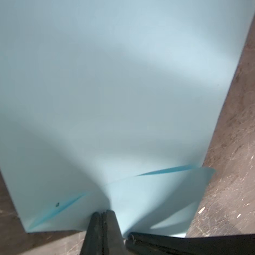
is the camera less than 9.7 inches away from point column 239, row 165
yes

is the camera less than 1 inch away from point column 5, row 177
no

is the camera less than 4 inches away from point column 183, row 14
yes

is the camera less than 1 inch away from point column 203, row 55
no

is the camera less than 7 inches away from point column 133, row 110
yes

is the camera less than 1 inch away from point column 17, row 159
no

